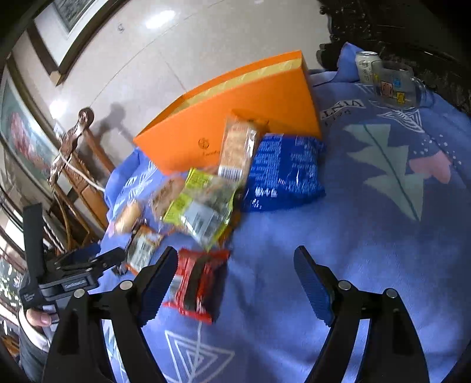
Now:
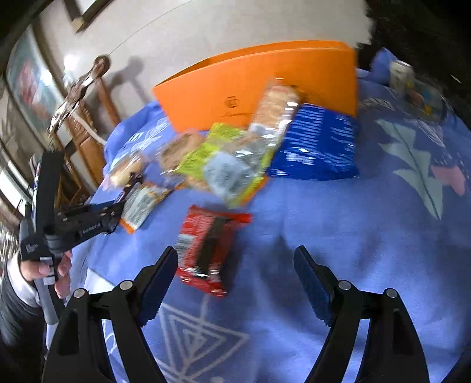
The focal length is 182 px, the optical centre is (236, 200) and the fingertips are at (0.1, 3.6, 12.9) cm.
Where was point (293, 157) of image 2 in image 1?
[259, 192]
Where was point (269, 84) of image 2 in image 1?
[231, 123]
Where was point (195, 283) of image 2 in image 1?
[188, 314]
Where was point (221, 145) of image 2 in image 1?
[193, 195]
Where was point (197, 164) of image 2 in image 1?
[177, 214]
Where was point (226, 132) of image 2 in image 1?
[197, 180]
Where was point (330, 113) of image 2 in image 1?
[289, 140]
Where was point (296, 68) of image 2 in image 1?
[253, 100]
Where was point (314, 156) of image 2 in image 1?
[277, 189]
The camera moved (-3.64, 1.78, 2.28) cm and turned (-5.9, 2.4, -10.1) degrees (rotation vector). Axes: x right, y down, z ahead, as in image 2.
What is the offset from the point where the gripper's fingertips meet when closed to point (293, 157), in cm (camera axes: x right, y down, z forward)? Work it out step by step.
Same point in image 1: (259, 192)
Lens distortion: small
Without the rotation = (259, 192) rotated by (5.9, -2.4, 10.1) degrees = (254, 177)
Disparity in x = 254 - 293 = -39 px
Pixels from centre = 254 - 236 = 18 px
Depth = (focal length · move right - pixels from centre · move ahead) / disparity = (182 · (-3.64) - 18 · 2.28) / (-39) = (-662.48 - 41.04) / (-39) = -703.52 / (-39) = 18.0 cm
Right of the camera ≈ 5.9 cm
Down from the camera ≈ -4.5 cm
From the fingertips = (right, down, depth) - fingertips = (5.9, -4.5, 18.0) - (0.1, 3.6, 12.9) = (5.8, -8.1, 5.1) cm
Is that point where the fingertips would close? no
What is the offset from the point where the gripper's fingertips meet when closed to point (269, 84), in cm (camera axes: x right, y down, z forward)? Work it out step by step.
Same point in image 1: (231, 123)
Lens distortion: too large to triangulate
Depth ≈ 17.4 cm
Right of the camera ≈ 3.8 cm
Down from the camera ≈ -13.1 cm
From the fingertips = (right, down, depth) - fingertips = (3.8, -13.1, 17.4) - (0.1, 3.6, 12.9) = (3.7, -16.7, 4.5) cm
Is that point where the fingertips would close? no
